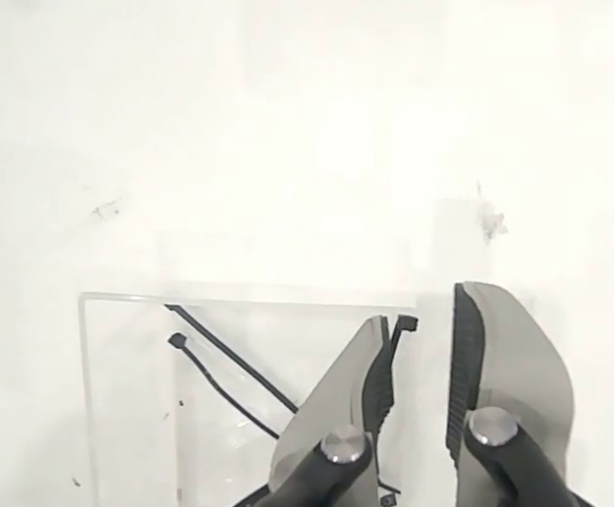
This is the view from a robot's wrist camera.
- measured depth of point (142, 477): 17.7 centimetres
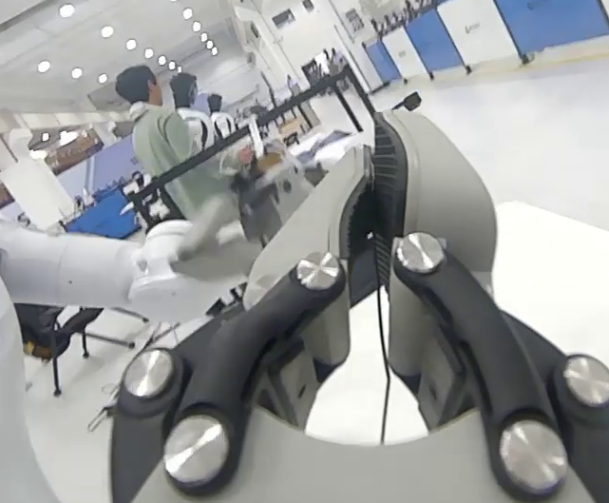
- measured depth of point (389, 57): 627.7 centimetres
